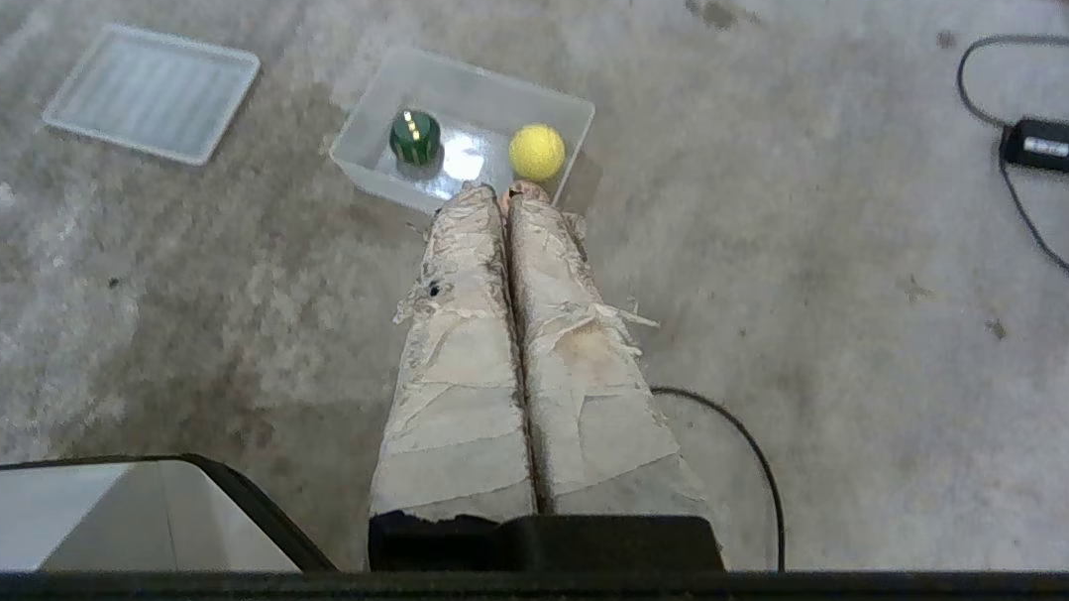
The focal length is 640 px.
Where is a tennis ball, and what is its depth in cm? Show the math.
Position in the image: (535, 144)
Endpoints: (509, 152), (564, 152)
Apparent size = 564 - 509 = 55 px
Physical size ≈ 6.2 cm
Depth = focal length * physical size / apparent size = 640 * 6.2 / 55 = 72.1 cm
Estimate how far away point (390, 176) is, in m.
0.76
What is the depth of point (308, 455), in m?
0.68
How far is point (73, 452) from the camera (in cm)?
70.3
